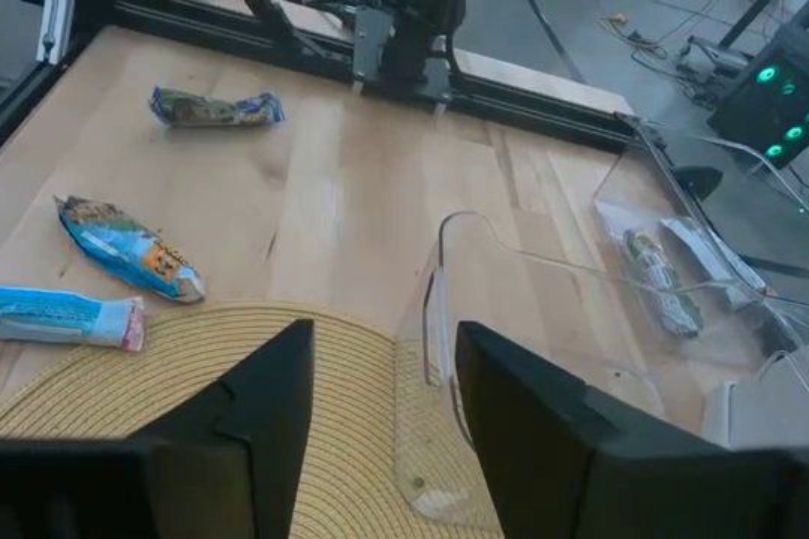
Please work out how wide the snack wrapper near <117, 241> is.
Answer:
0.038 meters.
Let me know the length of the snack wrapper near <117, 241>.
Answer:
0.129 meters.
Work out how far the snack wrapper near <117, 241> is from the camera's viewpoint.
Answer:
0.336 meters.
